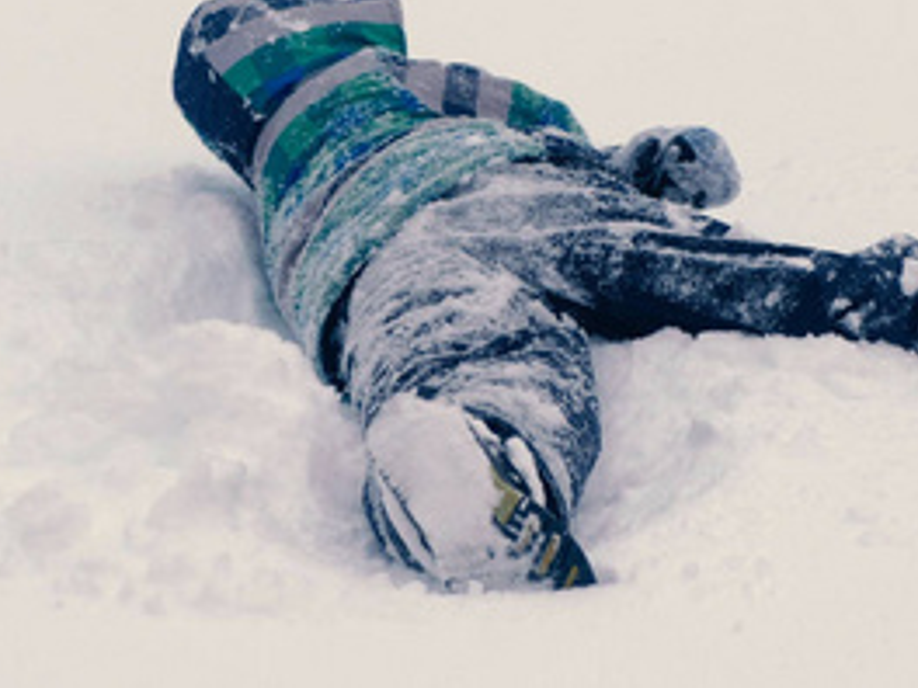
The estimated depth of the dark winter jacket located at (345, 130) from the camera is 95.3 inches.
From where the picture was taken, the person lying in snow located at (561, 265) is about 89.2 inches away.
